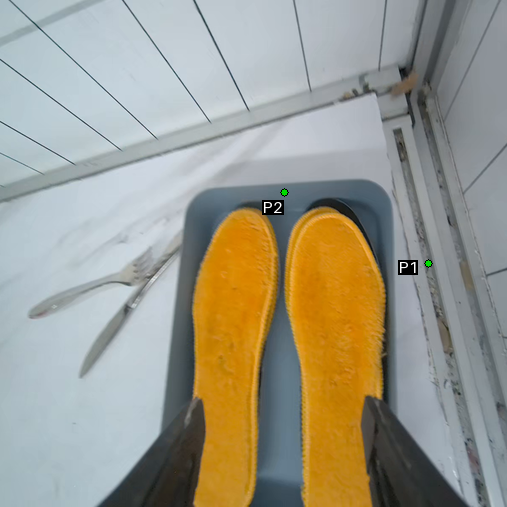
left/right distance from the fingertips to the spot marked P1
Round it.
Right: 13 centimetres
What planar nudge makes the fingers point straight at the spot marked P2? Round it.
Left: 0 centimetres, up: 2 centimetres
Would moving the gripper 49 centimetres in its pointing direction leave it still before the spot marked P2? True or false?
False
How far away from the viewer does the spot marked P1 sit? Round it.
26 centimetres
